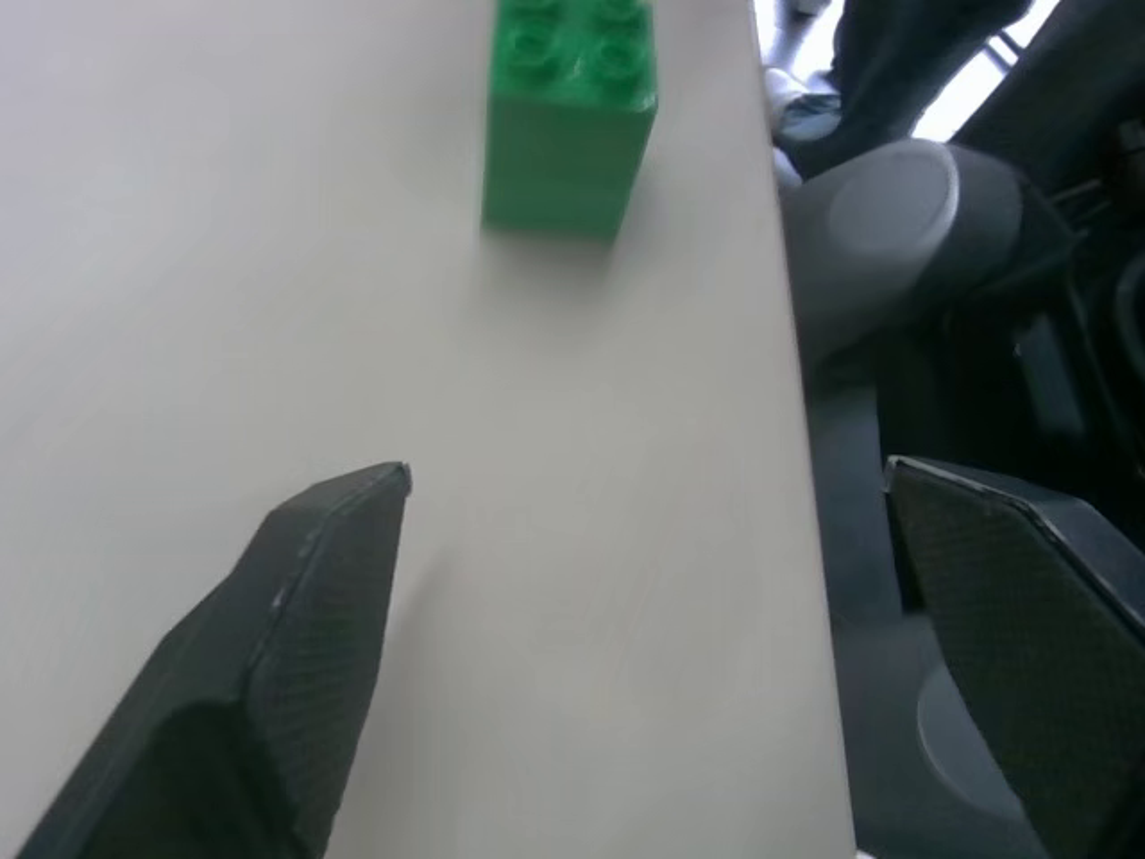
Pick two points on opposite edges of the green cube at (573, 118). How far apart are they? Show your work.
Physical span ≈ 3.0 cm
Edges: (486, 114), (652, 122)
Span in the image = √((652 − 486)² + (122 − 114)²) = 166 px
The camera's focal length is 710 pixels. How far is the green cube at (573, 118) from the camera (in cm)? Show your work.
Distance from the camera = focal length × physical span ÷ span in the image = 710 × 3.0 ÷ 166 = 12.8 cm
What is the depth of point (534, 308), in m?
0.146
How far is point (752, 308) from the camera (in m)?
0.151
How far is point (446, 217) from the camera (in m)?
0.153
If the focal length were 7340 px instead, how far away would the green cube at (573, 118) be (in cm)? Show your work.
Distance from the camera = focal length × physical span ÷ span in the image = 7340 × 3.0 ÷ 166 = 132.7 cm
